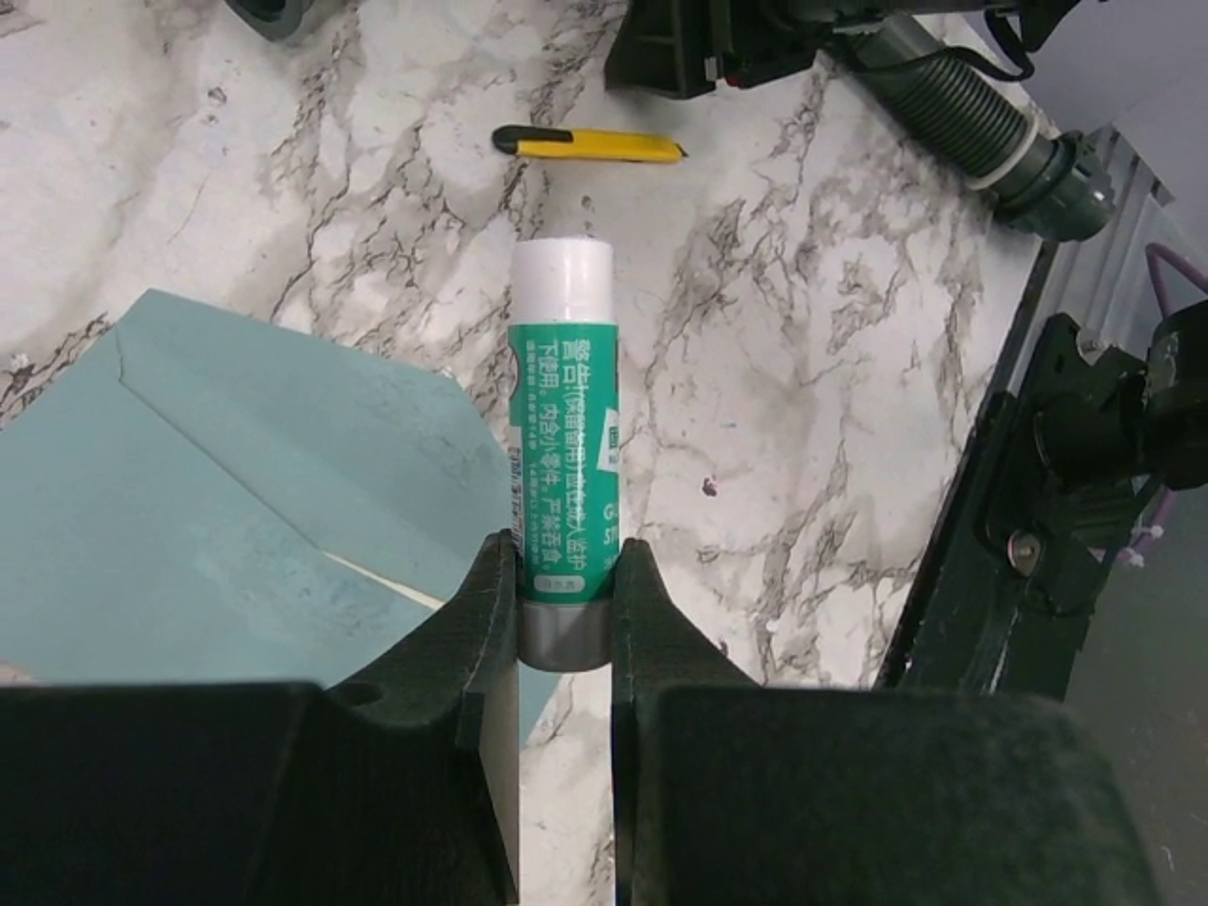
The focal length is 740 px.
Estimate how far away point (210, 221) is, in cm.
29.2
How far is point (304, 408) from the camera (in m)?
0.29
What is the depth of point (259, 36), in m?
0.32
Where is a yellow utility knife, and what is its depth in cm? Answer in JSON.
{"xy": [514, 140], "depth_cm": 35.3}
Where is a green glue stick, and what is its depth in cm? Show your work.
Pixel: (563, 433)
Edges: (510, 455), (618, 454)
Apparent size = √((618 - 510)² + (455 - 454)²) = 108 px
Real size ≈ 1.9 cm
Depth = focal length × real size / apparent size = 740 × 1.9 / 108 = 13.0 cm
